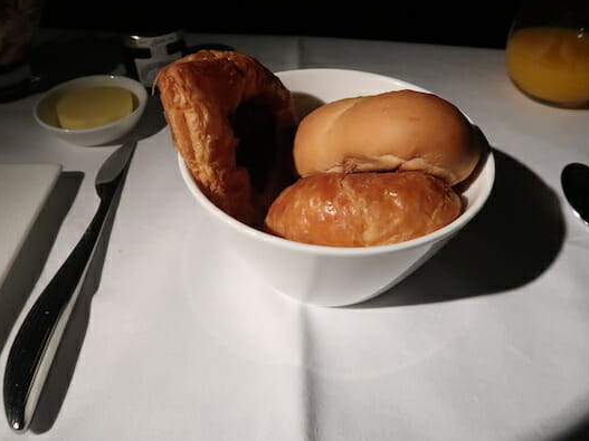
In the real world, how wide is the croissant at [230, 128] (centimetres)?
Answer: 5.9
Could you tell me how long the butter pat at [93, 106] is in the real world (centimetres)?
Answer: 5.4
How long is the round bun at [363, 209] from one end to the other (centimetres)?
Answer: 8.4
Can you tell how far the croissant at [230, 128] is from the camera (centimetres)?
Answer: 26.1
